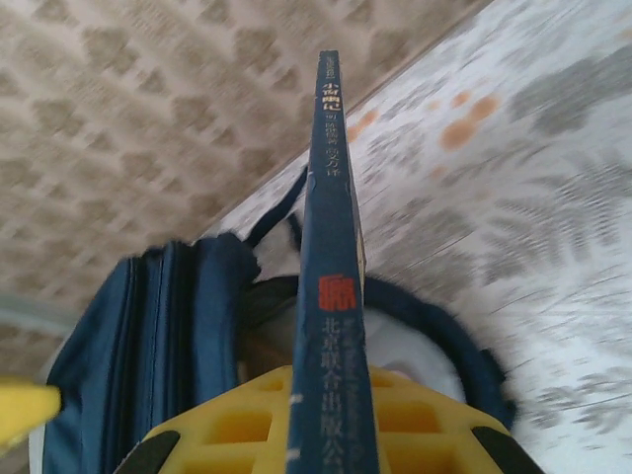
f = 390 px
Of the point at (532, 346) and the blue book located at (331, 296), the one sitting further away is the point at (532, 346).
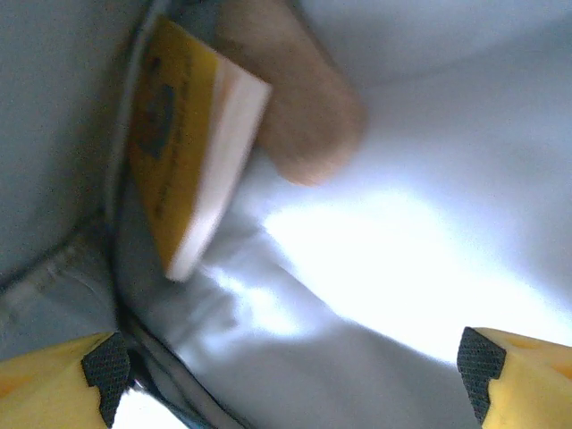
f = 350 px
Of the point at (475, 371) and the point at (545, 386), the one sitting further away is the point at (475, 371).
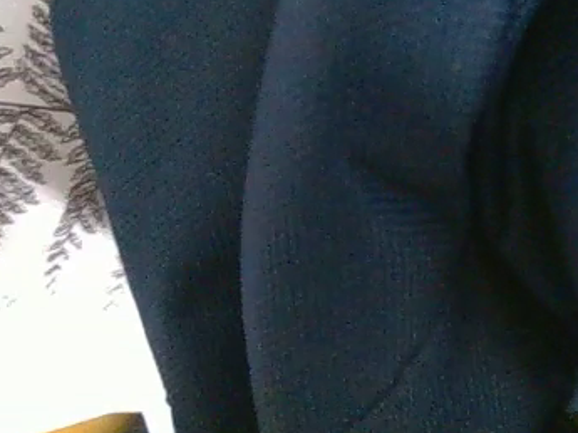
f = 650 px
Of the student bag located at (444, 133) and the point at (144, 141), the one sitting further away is the point at (144, 141).
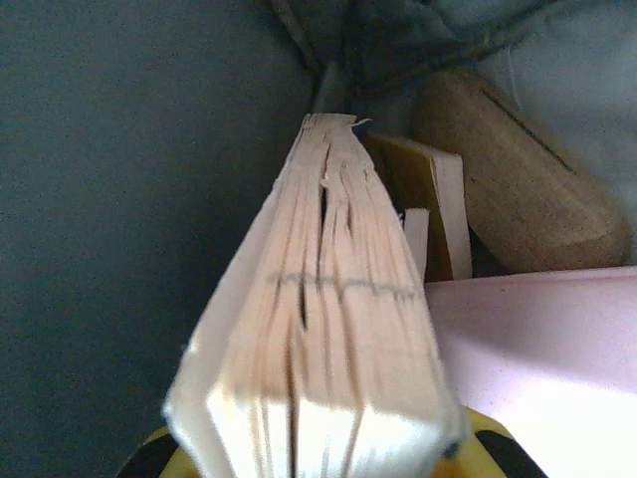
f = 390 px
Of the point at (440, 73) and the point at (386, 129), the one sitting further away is the point at (386, 129).
